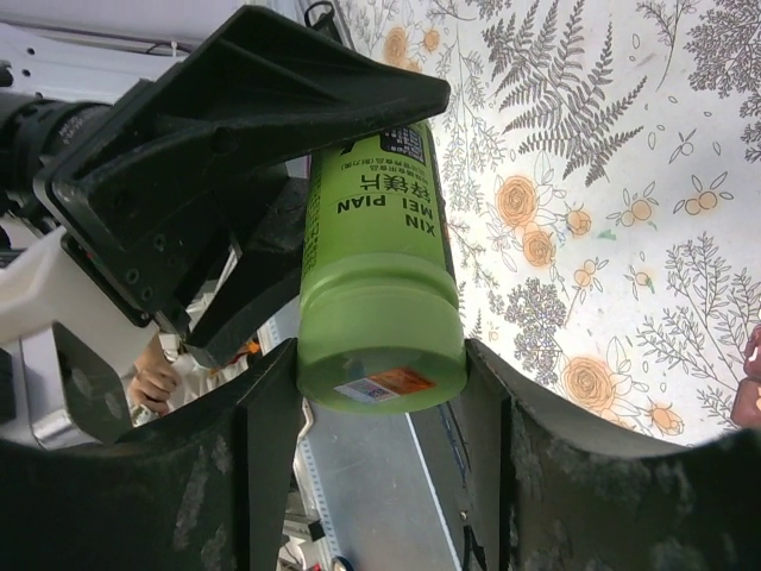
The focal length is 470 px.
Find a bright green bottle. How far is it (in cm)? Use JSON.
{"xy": [382, 345], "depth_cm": 11.4}
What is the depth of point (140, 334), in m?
0.176
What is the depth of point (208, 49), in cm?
15.0
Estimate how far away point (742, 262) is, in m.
0.247
